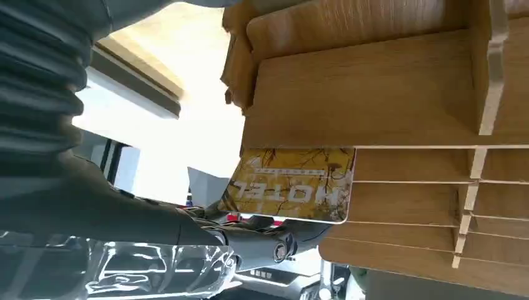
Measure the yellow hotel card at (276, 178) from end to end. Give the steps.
Real size ≈ 5.2 cm
Endpoints: (233, 174), (351, 186)
Size in pixels = √((351 − 233)² + (186 − 174)²) = 119 px
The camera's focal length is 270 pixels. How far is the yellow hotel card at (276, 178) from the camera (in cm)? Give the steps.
Depth = focal length × real size ÷ size in pixels = 270 × 5.2 ÷ 119 = 11.8 cm
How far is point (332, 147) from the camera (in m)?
0.115
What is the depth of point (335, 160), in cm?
11.2
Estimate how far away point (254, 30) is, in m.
0.135
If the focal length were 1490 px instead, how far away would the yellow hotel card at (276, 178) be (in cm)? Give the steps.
Depth = focal length × real size ÷ size in pixels = 1490 × 5.2 ÷ 119 = 65.1 cm
